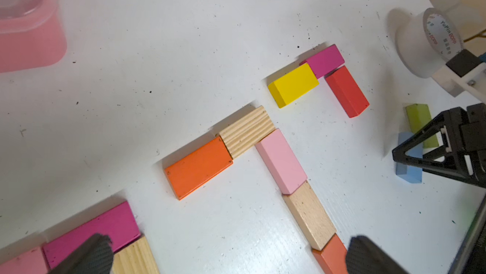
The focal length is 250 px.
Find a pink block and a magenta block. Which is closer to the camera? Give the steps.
Pink block: at (282, 162), depth ≈ 25.7 cm
Magenta block: at (115, 224), depth ≈ 19.2 cm
Comparison: 19.2 < 25.7
Closer: magenta block
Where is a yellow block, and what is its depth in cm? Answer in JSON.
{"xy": [294, 84], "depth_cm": 29.1}
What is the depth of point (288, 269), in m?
0.244
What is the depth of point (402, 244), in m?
0.301
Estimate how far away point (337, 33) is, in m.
0.363
